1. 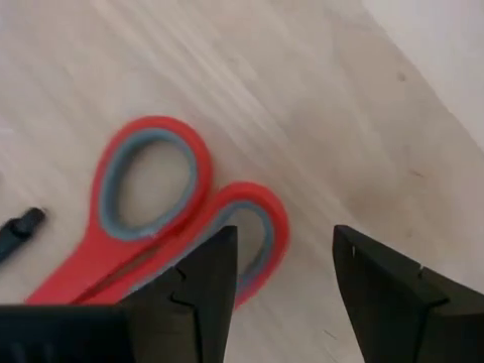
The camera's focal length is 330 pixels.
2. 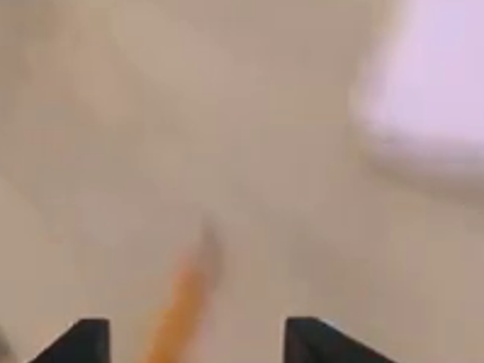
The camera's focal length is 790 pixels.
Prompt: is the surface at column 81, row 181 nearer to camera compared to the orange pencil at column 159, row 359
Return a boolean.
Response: False

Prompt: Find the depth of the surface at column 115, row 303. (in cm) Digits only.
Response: 28.0

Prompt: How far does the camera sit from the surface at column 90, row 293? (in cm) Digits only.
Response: 28.6

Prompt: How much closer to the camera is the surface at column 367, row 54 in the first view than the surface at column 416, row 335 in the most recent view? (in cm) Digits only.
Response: 12.2

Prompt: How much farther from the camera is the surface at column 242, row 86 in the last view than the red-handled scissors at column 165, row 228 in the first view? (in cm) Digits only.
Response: 17.0

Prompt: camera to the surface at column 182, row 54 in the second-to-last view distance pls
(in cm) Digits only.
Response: 11.5

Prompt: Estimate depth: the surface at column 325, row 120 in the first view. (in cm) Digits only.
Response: 11.3

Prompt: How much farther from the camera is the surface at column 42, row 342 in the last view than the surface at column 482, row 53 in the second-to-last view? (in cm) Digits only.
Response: 18.3

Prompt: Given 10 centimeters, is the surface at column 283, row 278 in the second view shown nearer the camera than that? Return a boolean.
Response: False

